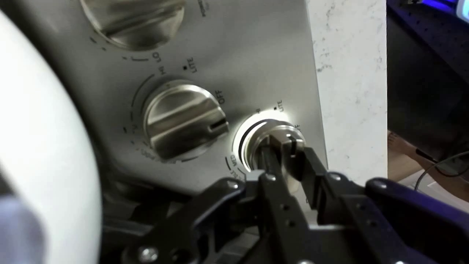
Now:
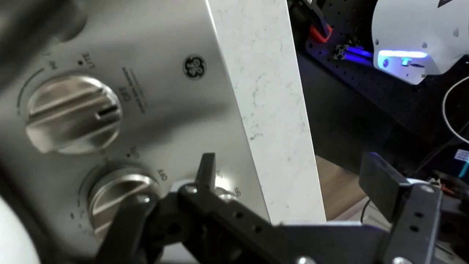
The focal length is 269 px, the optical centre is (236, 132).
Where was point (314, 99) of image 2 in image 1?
hidden
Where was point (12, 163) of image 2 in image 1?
[64, 60]
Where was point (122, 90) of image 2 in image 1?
out of view
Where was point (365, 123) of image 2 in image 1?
[432, 86]
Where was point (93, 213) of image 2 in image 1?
[148, 123]
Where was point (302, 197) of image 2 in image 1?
[365, 149]
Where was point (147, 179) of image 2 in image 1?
[205, 91]
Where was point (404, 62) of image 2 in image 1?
out of view
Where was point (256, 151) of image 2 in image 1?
[322, 86]
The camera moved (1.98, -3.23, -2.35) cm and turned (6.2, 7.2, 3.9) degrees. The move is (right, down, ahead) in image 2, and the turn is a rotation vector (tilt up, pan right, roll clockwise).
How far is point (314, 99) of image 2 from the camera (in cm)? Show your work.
Match in image 1: hidden, so can't triangulate
Depth by eye ≈ 50.2 cm
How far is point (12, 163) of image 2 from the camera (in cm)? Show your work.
Match in image 1: (64, 60)
Lens distortion: small
Without the rotation = (64, 60) rotated by (-6.2, -7.2, -3.9) degrees = (12, 99)
Parallax in y = 99 − 163 = -64 px
Pixels from centre = 99 − 132 = -33 px
Depth = (focal length × move down − pixels from centre × move ahead) / parallax = (269 × (-3.23) − (-33) × (-2.35)) / (-64) = (-868.87 − 77.55) / (-64) = -946.42 / (-64) = 14.8 cm
